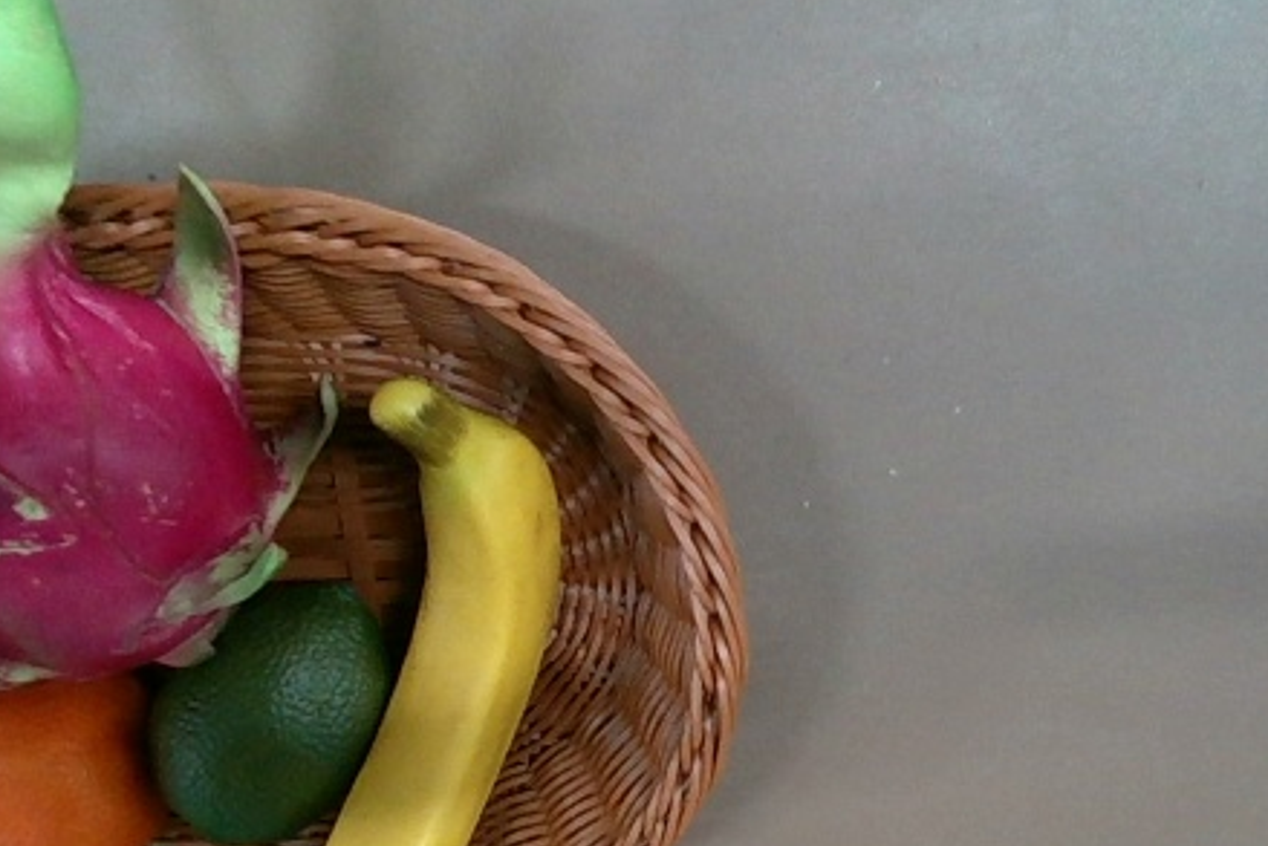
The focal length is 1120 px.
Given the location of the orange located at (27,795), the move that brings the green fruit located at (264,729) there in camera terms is 6.4cm to the left, 1.8cm down and 1.0cm back.
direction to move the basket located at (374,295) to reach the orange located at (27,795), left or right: left
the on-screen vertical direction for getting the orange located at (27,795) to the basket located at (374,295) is up
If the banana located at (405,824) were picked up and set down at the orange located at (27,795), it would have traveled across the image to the left.
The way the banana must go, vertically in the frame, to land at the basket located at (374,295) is up.
